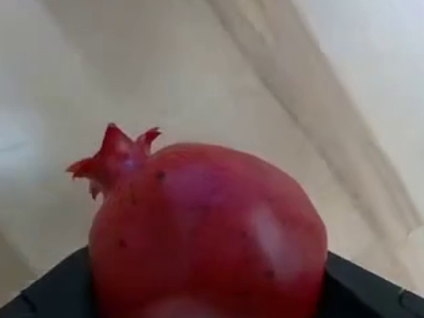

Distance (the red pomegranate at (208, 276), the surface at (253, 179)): 0.020 meters.
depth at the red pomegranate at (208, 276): 0.075 meters.
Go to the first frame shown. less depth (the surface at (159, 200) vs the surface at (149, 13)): The surface at (159, 200).
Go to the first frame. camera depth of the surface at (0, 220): 0.112 meters.
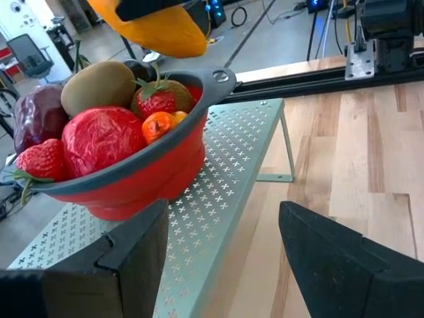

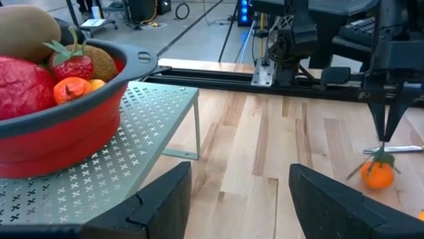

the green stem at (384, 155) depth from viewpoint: 0.366 meters.
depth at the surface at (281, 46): 0.565 meters.
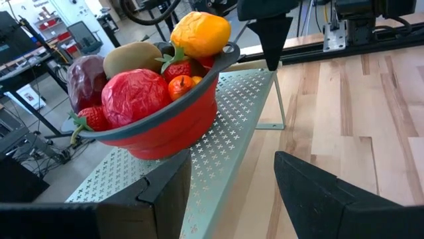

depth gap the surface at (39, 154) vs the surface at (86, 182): 2.299 meters.
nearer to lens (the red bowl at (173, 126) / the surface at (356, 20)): The red bowl at (173, 126).
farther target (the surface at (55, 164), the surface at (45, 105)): The surface at (45, 105).
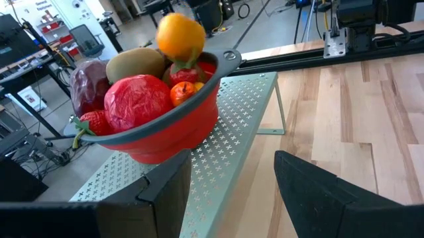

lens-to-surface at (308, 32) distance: 2.767 meters.
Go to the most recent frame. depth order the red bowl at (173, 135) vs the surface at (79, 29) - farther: The surface at (79, 29).
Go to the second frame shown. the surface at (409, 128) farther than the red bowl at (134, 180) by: 0.222 meters.
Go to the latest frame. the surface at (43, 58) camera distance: 2.585 meters.
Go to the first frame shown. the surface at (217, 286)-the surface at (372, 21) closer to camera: The surface at (217, 286).
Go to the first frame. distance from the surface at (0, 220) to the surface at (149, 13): 0.068 meters.
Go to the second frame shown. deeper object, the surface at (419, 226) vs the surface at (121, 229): The surface at (419, 226).
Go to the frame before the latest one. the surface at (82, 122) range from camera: 0.216 meters.
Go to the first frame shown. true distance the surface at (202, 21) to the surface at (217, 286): 0.075 meters.
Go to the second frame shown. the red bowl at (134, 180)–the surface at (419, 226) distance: 0.306 meters.
